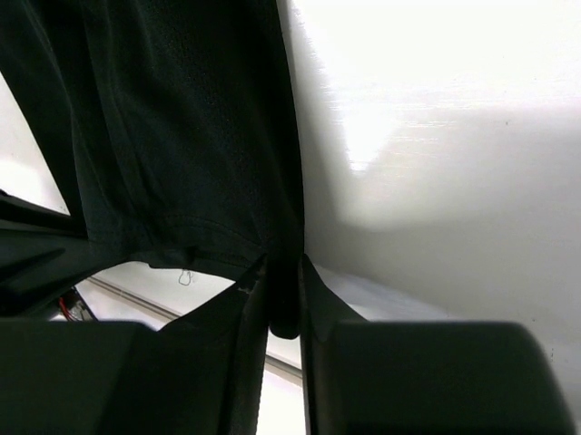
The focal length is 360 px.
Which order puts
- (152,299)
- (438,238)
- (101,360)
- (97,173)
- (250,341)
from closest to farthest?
(101,360), (250,341), (438,238), (97,173), (152,299)

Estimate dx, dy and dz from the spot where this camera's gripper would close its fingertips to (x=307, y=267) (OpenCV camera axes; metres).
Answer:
(0.009, -0.001, -0.025)

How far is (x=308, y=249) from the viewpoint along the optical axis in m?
0.15

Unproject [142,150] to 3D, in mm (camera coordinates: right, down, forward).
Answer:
(-69, -28, 156)

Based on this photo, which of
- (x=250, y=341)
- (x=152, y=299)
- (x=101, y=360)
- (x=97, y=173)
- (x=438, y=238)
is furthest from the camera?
(x=152, y=299)

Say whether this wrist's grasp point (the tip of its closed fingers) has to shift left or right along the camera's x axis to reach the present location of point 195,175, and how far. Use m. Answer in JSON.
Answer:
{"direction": "left", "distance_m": 0.038}

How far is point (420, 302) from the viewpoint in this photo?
0.13m

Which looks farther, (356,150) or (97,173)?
(97,173)

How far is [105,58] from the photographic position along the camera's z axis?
0.14 metres

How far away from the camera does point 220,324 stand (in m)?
0.08

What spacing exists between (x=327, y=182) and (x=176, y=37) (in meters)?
0.07

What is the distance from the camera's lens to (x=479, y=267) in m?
0.11

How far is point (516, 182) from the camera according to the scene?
91mm

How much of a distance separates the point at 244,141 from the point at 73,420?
0.10m

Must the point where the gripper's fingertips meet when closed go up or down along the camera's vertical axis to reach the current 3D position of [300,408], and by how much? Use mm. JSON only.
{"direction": "down", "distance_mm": 105}

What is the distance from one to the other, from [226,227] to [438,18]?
115 millimetres

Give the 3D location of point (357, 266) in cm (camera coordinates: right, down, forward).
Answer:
(2.3, 2.0, 13.9)

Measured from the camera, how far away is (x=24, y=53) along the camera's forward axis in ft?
0.62

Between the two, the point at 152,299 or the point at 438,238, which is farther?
the point at 152,299

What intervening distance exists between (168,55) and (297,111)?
4.8 centimetres

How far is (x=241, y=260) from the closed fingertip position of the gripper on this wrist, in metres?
0.04

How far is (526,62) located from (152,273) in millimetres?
255

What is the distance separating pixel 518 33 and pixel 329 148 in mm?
59

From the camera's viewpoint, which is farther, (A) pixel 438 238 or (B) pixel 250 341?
(A) pixel 438 238

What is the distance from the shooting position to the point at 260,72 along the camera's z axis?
0.11 metres

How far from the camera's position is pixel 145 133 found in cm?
15.0

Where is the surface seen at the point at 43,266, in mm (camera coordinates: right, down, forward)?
(-160, 33, 220)
